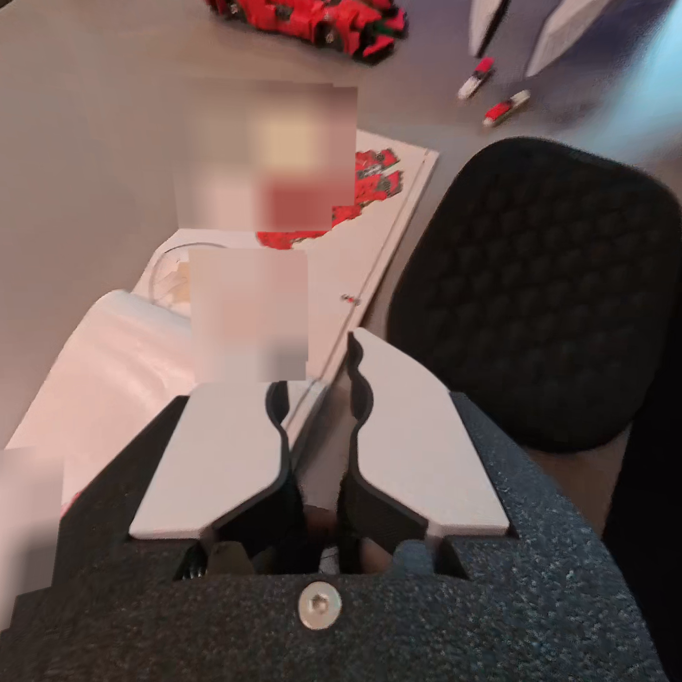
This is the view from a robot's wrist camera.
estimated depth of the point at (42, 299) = 200 mm
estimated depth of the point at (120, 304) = 187 mm
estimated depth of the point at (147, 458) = 74 mm
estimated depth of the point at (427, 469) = 74 mm
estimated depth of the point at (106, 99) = 269 mm
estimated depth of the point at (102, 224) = 223 mm
